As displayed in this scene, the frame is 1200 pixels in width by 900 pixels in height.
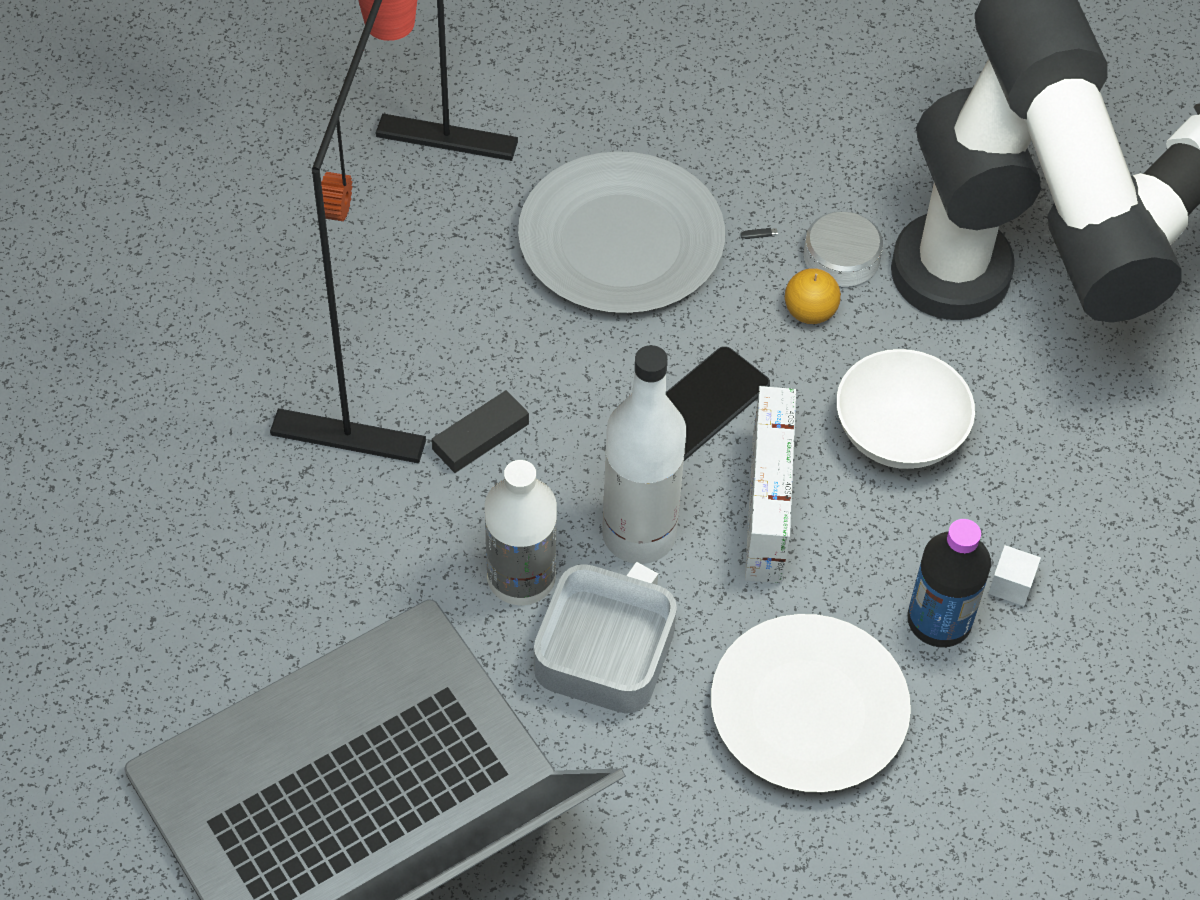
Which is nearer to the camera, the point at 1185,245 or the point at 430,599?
the point at 430,599

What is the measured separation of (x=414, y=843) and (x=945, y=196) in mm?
844

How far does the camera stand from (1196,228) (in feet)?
8.539

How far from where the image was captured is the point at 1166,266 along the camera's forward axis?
88.13 inches

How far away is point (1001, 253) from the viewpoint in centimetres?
253.1

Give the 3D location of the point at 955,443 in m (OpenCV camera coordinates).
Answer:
(0.368, -0.007, 2.393)

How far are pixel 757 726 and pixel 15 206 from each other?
102.9 centimetres

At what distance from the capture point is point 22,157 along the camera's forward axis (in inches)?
103.26

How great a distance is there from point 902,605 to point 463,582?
0.441 metres

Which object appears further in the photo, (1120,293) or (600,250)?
(600,250)

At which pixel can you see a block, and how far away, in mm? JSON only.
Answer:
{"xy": [480, 431], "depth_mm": 2402}

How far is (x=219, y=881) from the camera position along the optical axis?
6.982 feet

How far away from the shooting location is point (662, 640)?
7.350ft

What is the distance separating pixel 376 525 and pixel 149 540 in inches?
9.04

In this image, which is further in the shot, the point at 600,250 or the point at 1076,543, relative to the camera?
the point at 600,250

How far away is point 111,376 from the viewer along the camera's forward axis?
8.059 ft

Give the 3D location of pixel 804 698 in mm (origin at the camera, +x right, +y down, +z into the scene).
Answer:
(199, 242, 2256)

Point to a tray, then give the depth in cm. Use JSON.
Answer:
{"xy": [604, 638], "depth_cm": 228.9}

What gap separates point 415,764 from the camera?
2.198 meters
